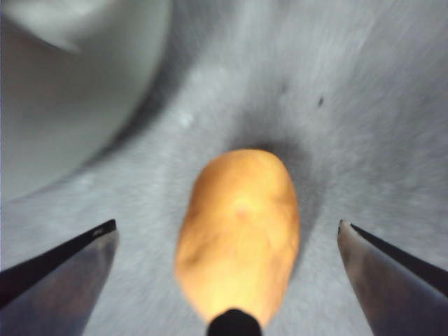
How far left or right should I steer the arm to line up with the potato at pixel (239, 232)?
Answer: Right: 0.5 cm.
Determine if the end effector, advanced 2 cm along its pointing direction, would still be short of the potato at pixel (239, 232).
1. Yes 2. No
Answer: 2
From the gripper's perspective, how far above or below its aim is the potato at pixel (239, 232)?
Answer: Down: 0.8 cm.
